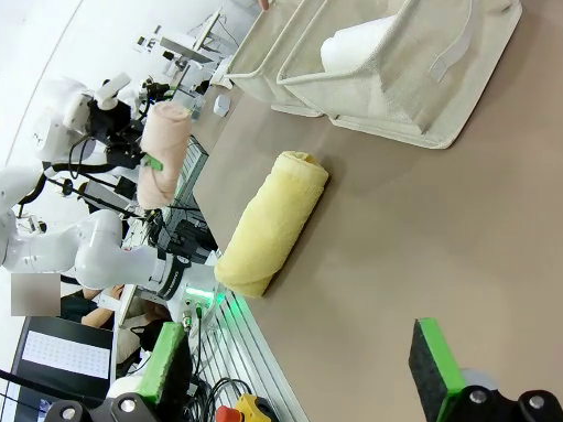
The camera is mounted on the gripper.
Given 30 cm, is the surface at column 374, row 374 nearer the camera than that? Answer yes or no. no
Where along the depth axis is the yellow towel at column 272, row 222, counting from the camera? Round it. Estimated at 54 cm.
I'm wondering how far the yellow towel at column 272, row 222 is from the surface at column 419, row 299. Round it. They're about 25 cm apart.
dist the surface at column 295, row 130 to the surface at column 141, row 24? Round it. 434 cm
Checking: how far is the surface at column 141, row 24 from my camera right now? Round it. The depth is 418 cm.
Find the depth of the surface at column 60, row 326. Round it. 122 cm from the camera.
